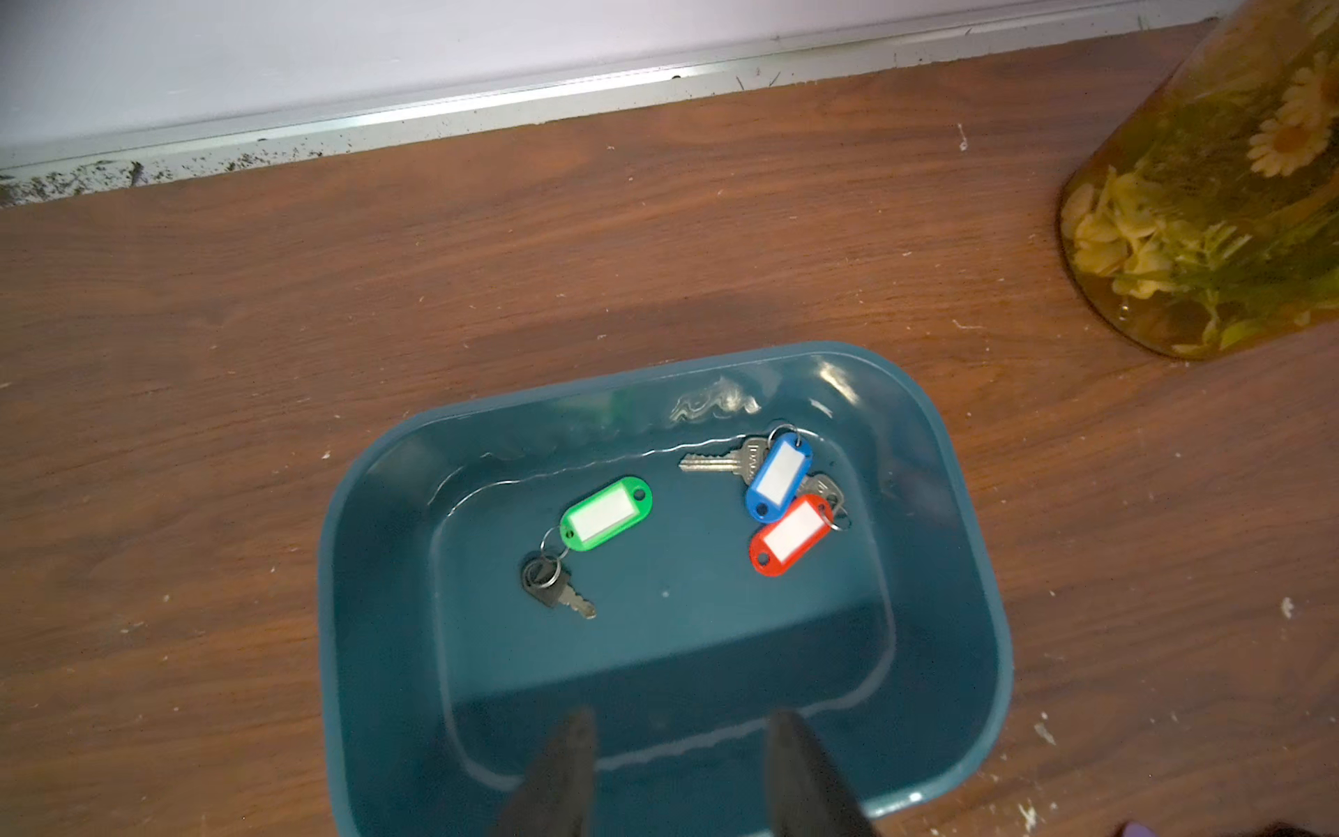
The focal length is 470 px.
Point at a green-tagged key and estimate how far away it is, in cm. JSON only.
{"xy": [608, 514], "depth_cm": 22.9}
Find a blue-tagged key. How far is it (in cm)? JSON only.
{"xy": [778, 478], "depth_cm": 24.0}
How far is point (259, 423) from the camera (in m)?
0.243
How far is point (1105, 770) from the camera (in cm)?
23.7
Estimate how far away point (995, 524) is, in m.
0.258
